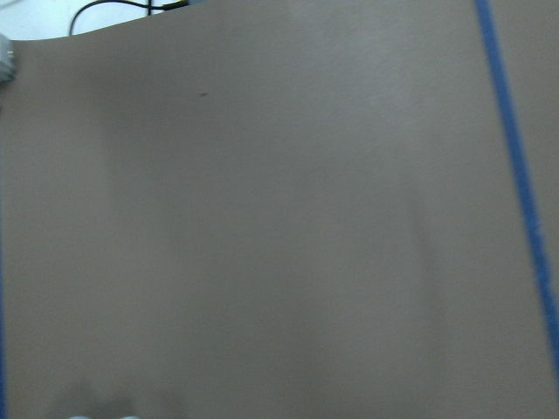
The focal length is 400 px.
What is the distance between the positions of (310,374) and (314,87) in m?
0.208

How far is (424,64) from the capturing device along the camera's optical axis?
0.975 ft

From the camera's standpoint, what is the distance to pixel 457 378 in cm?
26.4

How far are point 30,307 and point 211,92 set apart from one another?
220mm

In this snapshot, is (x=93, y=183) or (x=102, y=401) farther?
(x=93, y=183)

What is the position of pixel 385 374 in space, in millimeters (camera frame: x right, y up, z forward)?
(71, -112, 271)

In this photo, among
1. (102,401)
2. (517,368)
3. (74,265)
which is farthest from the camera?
(74,265)

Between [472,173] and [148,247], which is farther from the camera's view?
[148,247]

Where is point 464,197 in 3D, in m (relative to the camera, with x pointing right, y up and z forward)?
(0.127, 0.007, 0.280)

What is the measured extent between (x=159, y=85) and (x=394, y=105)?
18.5 centimetres

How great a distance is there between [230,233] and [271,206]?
0.037m

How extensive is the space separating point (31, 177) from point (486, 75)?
36.0 cm

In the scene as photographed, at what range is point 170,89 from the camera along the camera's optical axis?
1.062ft

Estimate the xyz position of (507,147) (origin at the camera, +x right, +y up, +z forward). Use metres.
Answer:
(0.157, 0.043, 0.280)

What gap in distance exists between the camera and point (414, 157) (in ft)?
0.947

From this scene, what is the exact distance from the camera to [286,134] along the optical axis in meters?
0.305

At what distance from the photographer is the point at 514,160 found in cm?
27.8

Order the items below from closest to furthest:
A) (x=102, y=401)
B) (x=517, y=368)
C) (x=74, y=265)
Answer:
(x=517, y=368) < (x=102, y=401) < (x=74, y=265)

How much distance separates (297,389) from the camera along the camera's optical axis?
0.910 ft

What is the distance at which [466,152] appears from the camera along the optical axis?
0.284 metres

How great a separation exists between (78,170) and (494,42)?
33.2cm

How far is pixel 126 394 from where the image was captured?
291 millimetres
